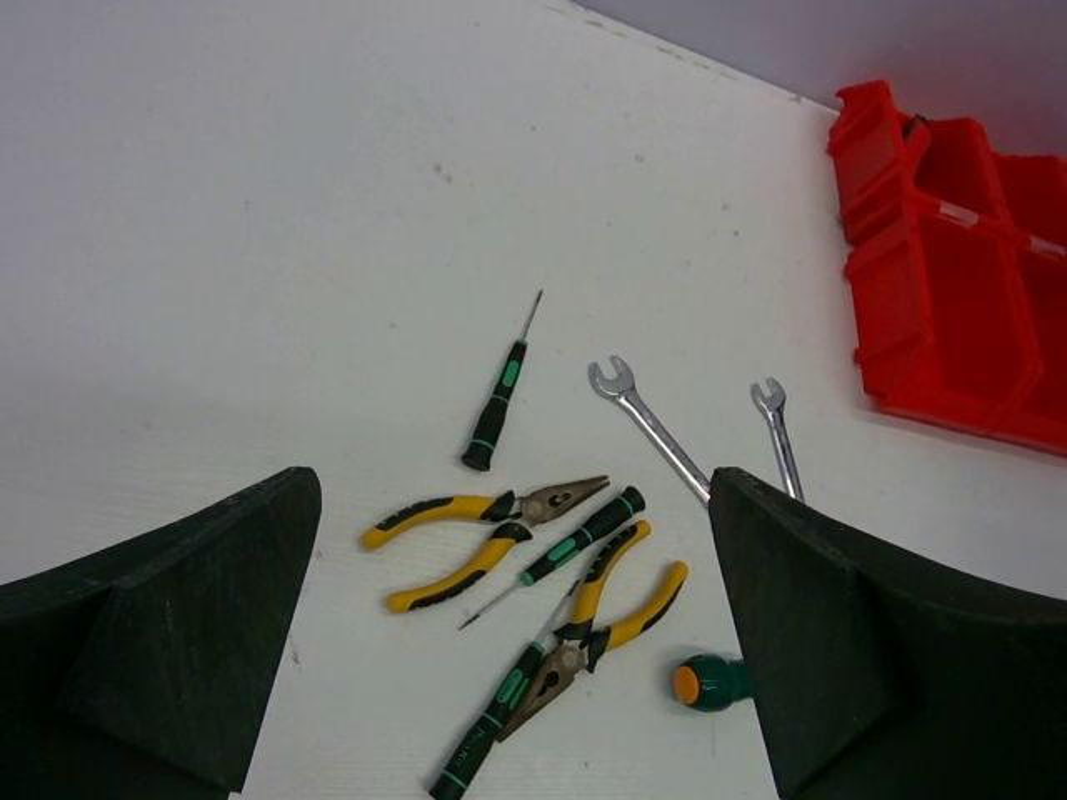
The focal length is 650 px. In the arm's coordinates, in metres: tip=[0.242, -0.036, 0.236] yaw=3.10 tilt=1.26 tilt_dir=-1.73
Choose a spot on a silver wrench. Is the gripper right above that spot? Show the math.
Silver wrench: pixel (621, 390)
Where the gripper would land: (378, 584)
Offset right in the image ~ 0.161 m
Offset up in the image ~ 0.140 m
Image right, in the arm's axes = (cos(yaw), sin(yaw)) = (cos(3.10), sin(3.10)) = (-0.999, 0.042)
Image up, in the arm's axes = (-sin(yaw), cos(yaw)) = (-0.042, -0.999)
Move = offset right * image right + offset up * image up = 0.161 * (-0.999, 0.042) + 0.140 * (-0.042, -0.999) = (-0.167, -0.133) m
Target = tip + move = (0.242, -0.036) + (-0.167, -0.133) = (0.075, -0.169) m
Distance to move = sqrt((-0.167)**2 + (-0.133)**2) = 0.213 m
Lined up (within 0.02 m)? 0.213 >= 0.02, so no
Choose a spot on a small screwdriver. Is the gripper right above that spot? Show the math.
Small screwdriver: pixel (490, 424)
Where the gripper would land: (378, 584)
Offset right in the image ~ 0.063 m
Offset up in the image ~ 0.101 m
Image right, in the arm's axes = (cos(yaw), sin(yaw)) = (cos(3.10), sin(3.10)) = (-0.999, 0.042)
Image up, in the arm's axes = (-sin(yaw), cos(yaw)) = (-0.042, -0.999)
Move = offset right * image right + offset up * image up = 0.063 * (-0.999, 0.042) + 0.101 * (-0.042, -0.999) = (-0.067, -0.098) m
Target = tip + move = (0.242, -0.036) + (-0.067, -0.098) = (0.175, -0.134) m
Distance to move = sqrt((-0.067)**2 + (-0.098)**2) = 0.119 m
Lined up (within 0.02 m)? 0.119 >= 0.02, so no
